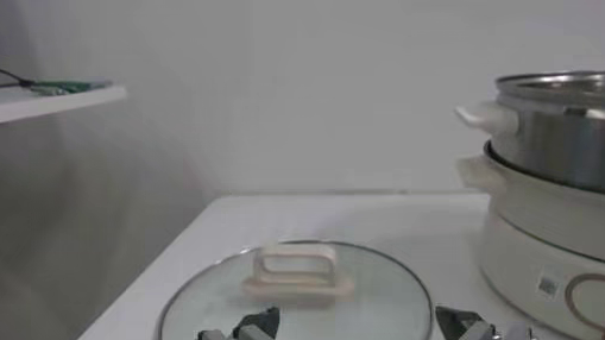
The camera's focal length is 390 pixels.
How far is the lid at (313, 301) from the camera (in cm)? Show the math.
True size ≈ 28.5 cm
Opposite edges: (160, 327), (423, 284)
Size in the image = √((423 − 160)² + (327 − 284)²) = 266 px
Distance = focal length × true size ÷ size in the image = 390 × 28.5 ÷ 266 = 41.8 cm
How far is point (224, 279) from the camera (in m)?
0.471
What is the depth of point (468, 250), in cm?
52.6
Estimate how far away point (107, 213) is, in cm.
78.8
